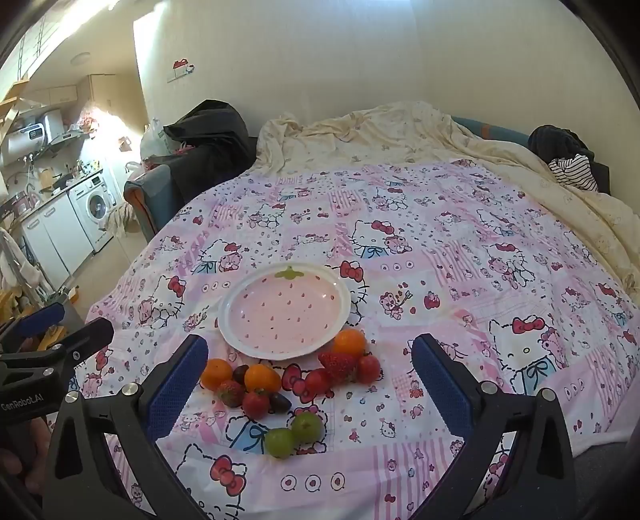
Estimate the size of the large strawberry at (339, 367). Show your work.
True size ≈ 3.3 cm
Opposite edges: (324, 367), (355, 367)
Size in pixels = 355 − 324 = 31 px
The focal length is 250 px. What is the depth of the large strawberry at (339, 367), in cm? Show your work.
Depth = focal length × true size / size in pixels = 250 × 3.3 / 31 = 26.6 cm
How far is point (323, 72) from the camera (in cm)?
126.9
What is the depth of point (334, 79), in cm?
129.4
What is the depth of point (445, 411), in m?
0.07
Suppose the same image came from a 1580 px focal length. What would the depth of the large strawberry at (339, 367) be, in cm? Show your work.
Depth = focal length × true size / size in pixels = 1580 × 3.3 / 31 = 168.2 cm
